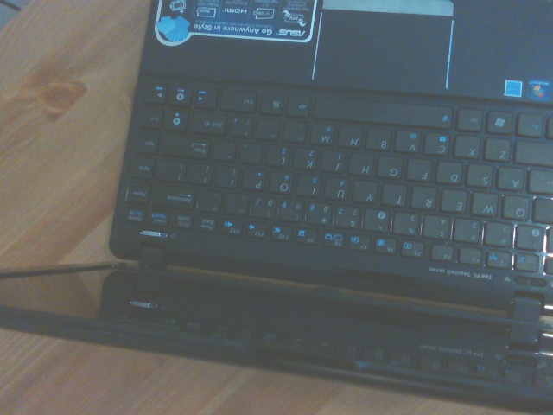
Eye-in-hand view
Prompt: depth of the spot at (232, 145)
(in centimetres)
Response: about 35.6 centimetres

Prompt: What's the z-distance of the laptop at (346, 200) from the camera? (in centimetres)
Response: about 34.0 centimetres

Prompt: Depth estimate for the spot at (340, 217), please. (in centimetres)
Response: about 33.9 centimetres

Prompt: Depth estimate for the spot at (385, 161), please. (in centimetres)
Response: about 34.1 centimetres

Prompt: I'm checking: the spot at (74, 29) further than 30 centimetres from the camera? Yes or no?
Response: yes

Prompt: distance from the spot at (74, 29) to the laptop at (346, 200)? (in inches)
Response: about 9.9 inches

